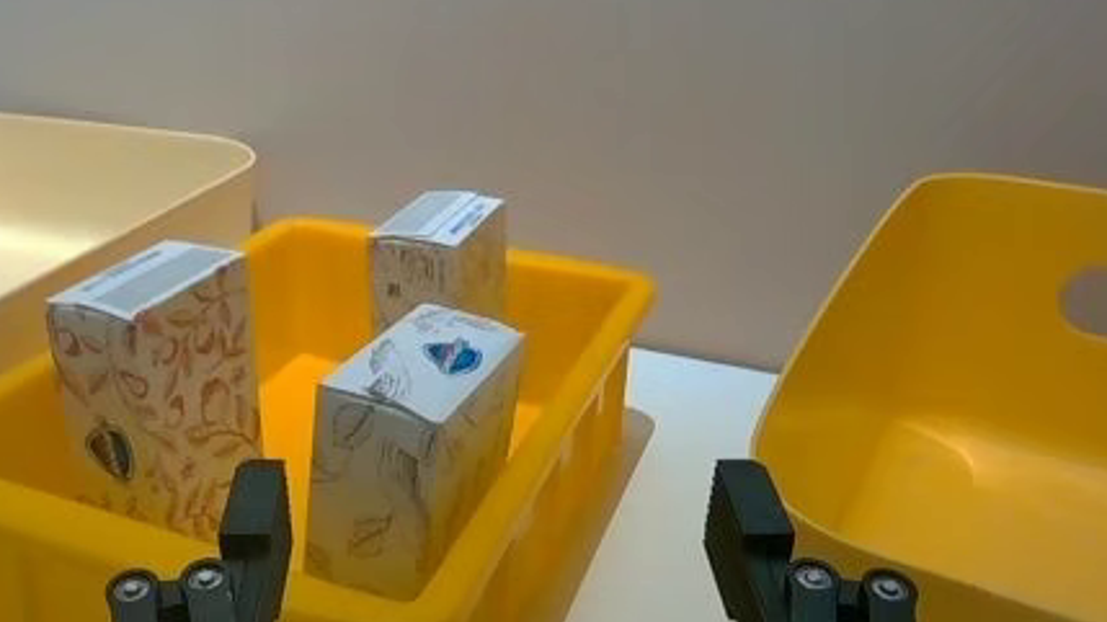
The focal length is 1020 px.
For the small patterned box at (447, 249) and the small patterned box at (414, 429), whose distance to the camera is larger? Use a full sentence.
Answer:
Checking the small patterned box at (447, 249) against the small patterned box at (414, 429), the farther from the camera turns out to be the small patterned box at (447, 249).
